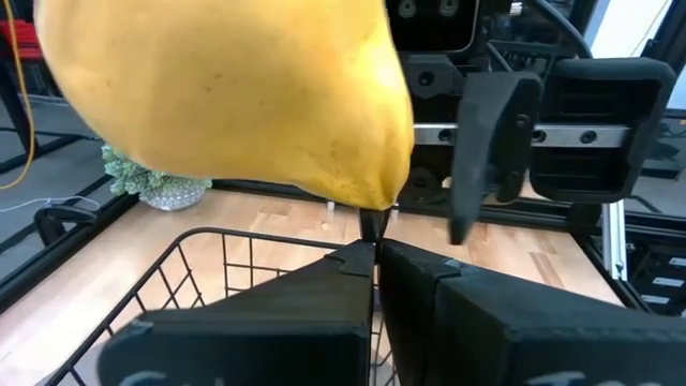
Which is farther away in this picture, the fruit at pixel (x=237, y=97) or the point at (x=27, y=167)?

The point at (x=27, y=167)

What is the distance between the camera and the point at (x=251, y=33)? No need to be exact.

0.08 m

Can you tell how far the point at (x=83, y=149) is from the camera? No need to be exact.

2.63 m

From the camera, how far is the point at (x=261, y=124)? No need to be exact.

0.09 m

Looking at this photo, is the point at (x=360, y=102) or the point at (x=631, y=243) farther from where the picture was taken?

The point at (x=631, y=243)

i need the depth for the point at (x=19, y=339)
No need to be exact.

0.34 m

